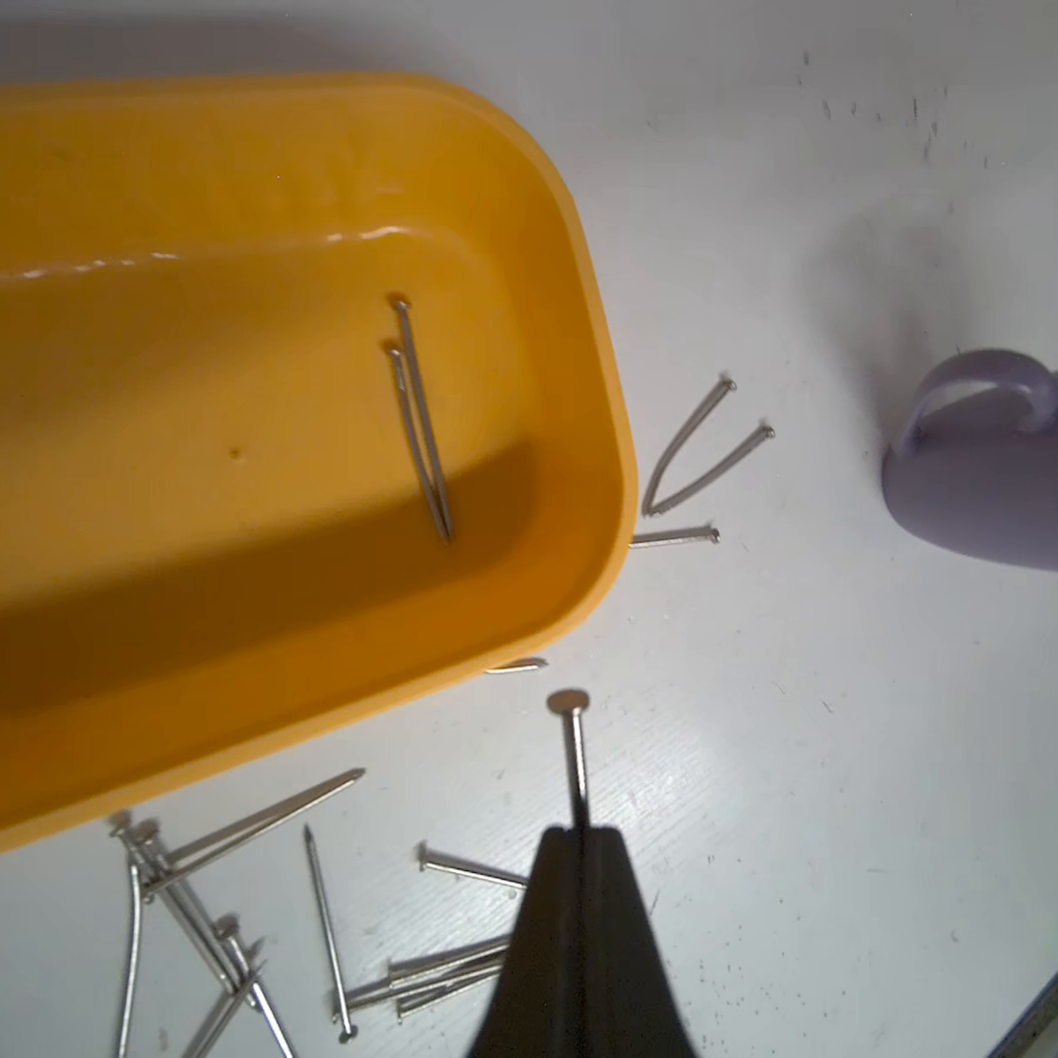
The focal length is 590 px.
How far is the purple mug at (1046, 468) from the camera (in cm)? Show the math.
Physical span ≈ 7.1 cm
Endpoints: (1041, 567), (1052, 373)
Span in the image = sqrt((1052 - 1041)^2 + (567 - 373)^2) = 194 px
Distance from the camera = focal length * physical span / span in the image = 590 * 7.1 / 194 = 21.6 cm
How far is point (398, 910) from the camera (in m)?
0.232
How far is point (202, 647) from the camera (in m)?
0.207
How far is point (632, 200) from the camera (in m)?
0.263
